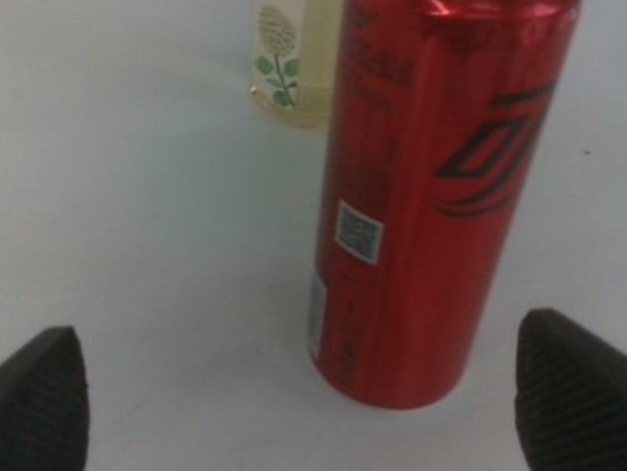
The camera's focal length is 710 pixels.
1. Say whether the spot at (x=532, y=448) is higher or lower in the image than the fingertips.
lower
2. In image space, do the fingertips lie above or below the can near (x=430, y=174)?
below
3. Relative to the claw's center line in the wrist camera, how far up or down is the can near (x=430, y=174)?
up by 1.3 cm
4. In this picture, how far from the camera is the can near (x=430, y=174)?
approx. 17.4 cm
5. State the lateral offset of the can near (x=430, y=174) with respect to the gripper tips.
right by 3.3 cm
